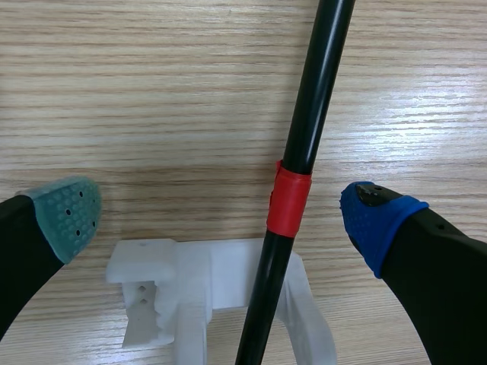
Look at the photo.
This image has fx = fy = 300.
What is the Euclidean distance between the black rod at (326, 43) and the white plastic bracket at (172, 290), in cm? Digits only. 11.2
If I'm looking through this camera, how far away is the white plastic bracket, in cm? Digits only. 12.9
